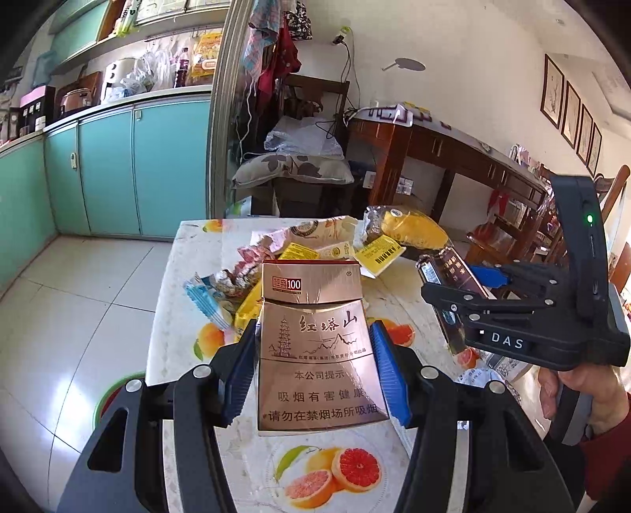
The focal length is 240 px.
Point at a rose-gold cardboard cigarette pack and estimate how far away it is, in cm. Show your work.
Location: (316, 347)
Endpoints: (260, 346), (371, 346)
Apparent size = 371 − 260 = 111 px
True size ≈ 5.0 cm
Distance = focal length × true size / apparent size = 240 × 5.0 / 111 = 10.8 cm
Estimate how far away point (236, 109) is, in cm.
69.9
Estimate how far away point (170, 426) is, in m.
0.14
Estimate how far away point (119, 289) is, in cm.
77.3
